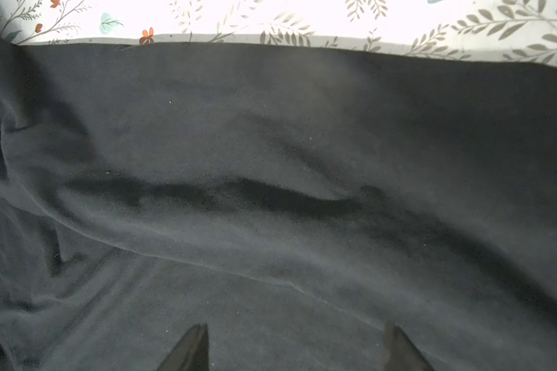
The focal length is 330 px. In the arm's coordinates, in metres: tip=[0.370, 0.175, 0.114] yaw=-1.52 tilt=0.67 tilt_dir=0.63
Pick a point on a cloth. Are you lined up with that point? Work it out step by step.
Cloth: pixel (285, 195)
Going straight down, the gripper lands at: (355, 272)
Error right in the image ≈ -0.043 m
Error up in the image ≈ 0.037 m
Image right, in the arm's axes = (cos(yaw), sin(yaw)) = (cos(-1.52), sin(-1.52)) = (0.051, -0.999)
Image up, in the arm's axes = (-sin(yaw), cos(yaw)) = (0.999, 0.051)
Move = error right × image right + error up × image up = -0.043 × (0.051, -0.999) + 0.037 × (0.999, 0.051) = (0.035, 0.045) m
New position = tip + move = (0.370, 0.175) + (0.035, 0.045) = (0.405, 0.220) m
Length of the move = √(0.035² + 0.045²) = 0.057 m
Lined up (within 0.02 m)? 0.057 ≥ 0.02, so no
